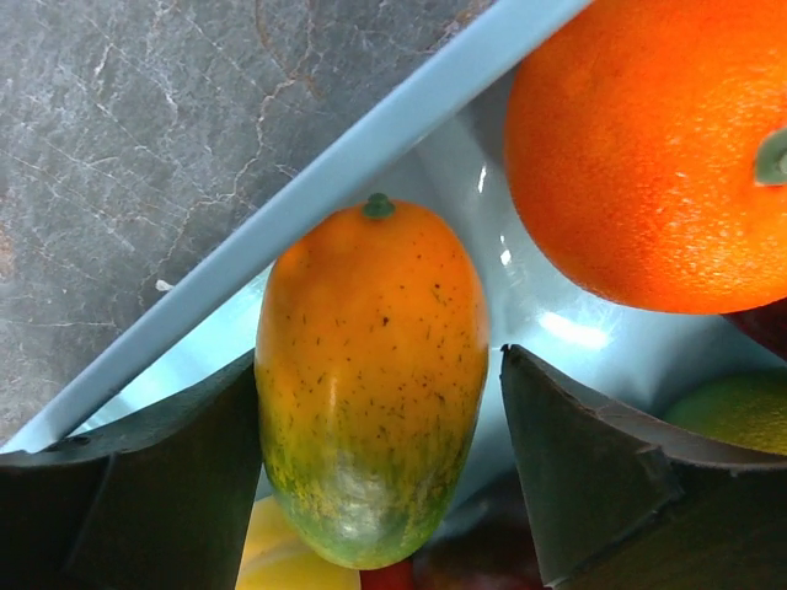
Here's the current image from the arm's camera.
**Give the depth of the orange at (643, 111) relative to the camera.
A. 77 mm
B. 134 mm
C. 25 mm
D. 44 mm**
A

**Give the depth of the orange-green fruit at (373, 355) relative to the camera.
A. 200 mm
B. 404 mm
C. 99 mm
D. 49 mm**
C

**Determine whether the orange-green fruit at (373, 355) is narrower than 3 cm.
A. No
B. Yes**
A

